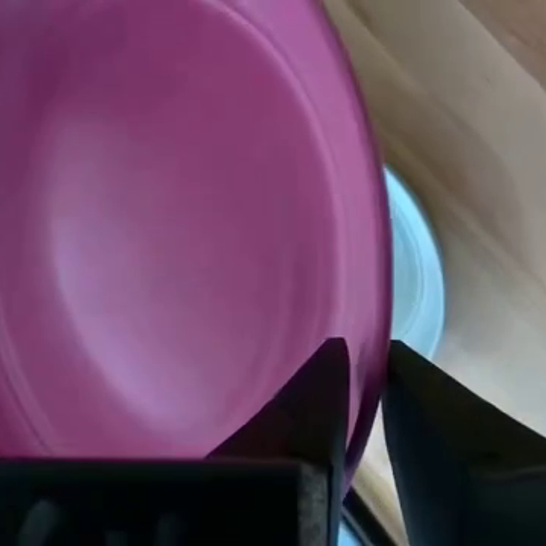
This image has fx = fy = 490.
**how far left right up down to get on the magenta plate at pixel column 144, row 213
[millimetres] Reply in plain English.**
The planar move that aligns the end effector with the magenta plate is 69 millimeters left and 20 millimeters up.

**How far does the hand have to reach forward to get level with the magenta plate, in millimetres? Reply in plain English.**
Along the tool axis, the magenta plate sits beyond the tool tip by 60 millimeters.

